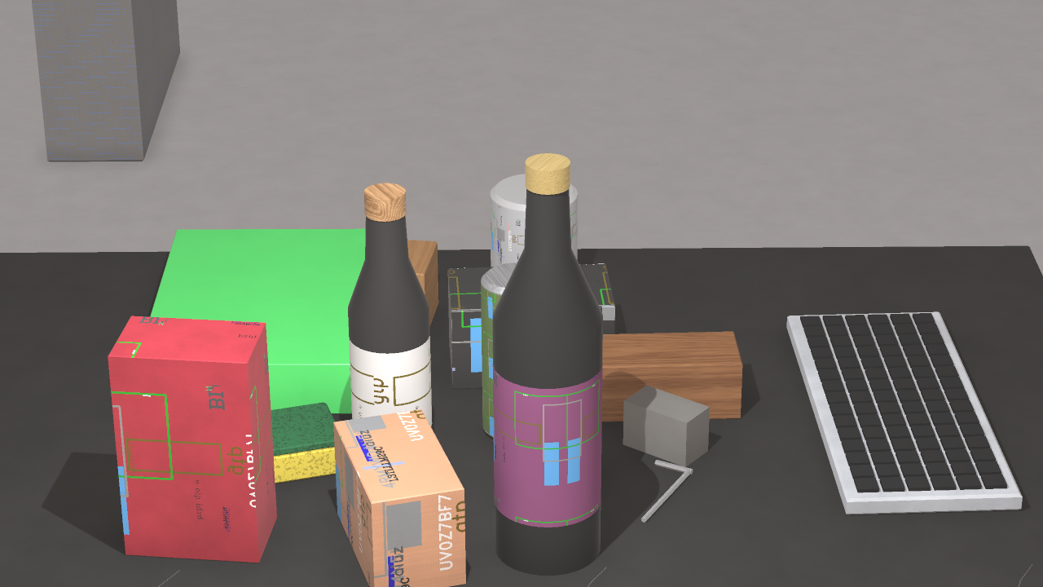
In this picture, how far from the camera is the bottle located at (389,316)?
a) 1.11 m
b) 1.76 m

b

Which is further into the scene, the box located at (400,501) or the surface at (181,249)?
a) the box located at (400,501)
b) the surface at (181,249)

b

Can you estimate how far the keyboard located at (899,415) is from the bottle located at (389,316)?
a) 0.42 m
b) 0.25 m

a

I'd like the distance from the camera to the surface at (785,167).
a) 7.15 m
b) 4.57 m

b

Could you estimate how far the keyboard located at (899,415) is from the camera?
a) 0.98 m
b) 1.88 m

b

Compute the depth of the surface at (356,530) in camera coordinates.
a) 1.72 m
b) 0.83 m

a

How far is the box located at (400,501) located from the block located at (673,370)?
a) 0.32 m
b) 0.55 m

a

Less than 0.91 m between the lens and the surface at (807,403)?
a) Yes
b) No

b

